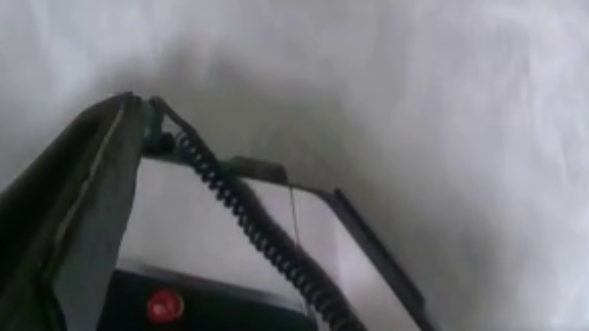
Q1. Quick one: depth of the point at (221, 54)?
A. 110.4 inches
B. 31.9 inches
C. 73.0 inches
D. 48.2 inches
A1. B. 31.9 inches

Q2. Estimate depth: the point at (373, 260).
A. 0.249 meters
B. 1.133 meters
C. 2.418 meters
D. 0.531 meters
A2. D. 0.531 meters

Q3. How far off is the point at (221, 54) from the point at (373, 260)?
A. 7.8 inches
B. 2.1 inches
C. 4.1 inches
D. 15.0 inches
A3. D. 15.0 inches

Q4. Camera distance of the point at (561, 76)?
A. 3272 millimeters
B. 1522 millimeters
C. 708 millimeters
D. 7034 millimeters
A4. C. 708 millimeters

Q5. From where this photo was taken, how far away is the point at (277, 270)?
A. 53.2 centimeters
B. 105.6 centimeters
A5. A. 53.2 centimeters

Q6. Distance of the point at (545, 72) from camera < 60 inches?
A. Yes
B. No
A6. A. Yes

